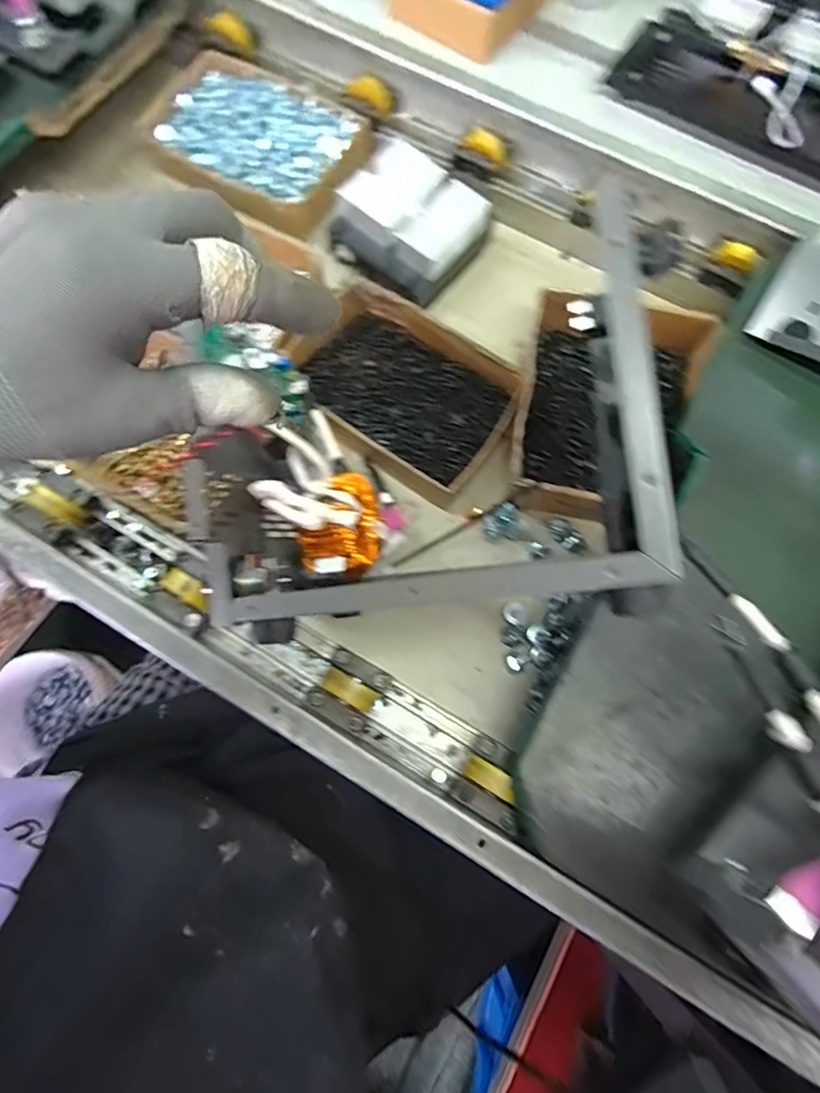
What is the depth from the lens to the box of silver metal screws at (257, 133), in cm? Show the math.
Edge pixels: (159, 94), (341, 185)
Actual span parallel to the image plane ~ 22.9 cm
Apparent span = sqrt((341 - 159)**2 + (185 - 94)**2) = 203 px
Focal length ~ 510 px
Distance from the camera = focal length * actual span / apparent span = 510 * 22.9 / 203 = 57.5 cm
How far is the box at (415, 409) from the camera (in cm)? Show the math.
Edge pixels: (284, 336), (479, 470)
Actual span parallel to the image plane ~ 23.3 cm
Apparent span = sqrt((479 - 284)**2 + (470 - 336)**2) = 237 px
Distance from the camera = focal length * actual span / apparent span = 510 * 23.3 / 237 = 50.1 cm
